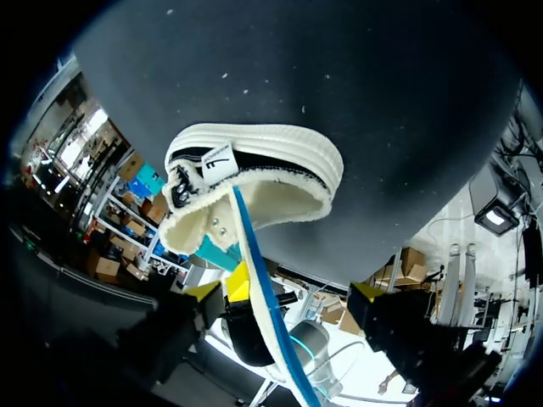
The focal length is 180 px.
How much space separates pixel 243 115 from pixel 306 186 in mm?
93

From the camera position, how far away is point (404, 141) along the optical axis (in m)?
0.098

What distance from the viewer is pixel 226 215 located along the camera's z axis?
0.206 m

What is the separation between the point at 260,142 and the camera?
138 mm

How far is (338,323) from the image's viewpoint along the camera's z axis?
1486 mm

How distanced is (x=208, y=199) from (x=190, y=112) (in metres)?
0.123

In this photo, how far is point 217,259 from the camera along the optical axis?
1.901 feet

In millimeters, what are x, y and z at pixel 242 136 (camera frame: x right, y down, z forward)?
(-37, -74, 149)

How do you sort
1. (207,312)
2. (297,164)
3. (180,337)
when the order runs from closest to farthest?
(180,337)
(207,312)
(297,164)

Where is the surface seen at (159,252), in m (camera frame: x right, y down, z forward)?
(-2.207, 0.630, 2.572)

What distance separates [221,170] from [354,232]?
8.08 inches

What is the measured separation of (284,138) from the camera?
0.434 ft

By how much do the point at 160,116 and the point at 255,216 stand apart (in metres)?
0.216

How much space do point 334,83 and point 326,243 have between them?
11.71 inches

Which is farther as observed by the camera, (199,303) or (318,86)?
(318,86)

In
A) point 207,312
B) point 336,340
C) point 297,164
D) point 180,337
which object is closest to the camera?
point 180,337

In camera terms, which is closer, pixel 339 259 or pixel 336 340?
pixel 339 259

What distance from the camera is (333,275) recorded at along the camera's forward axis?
1.934 feet

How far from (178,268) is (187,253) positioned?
12.664 feet

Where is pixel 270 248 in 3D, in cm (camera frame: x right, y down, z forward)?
(-4.7, 11.8, 64.8)

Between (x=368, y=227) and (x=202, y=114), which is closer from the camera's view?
(x=202, y=114)

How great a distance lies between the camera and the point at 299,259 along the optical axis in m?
0.586

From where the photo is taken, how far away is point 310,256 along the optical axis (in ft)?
1.591
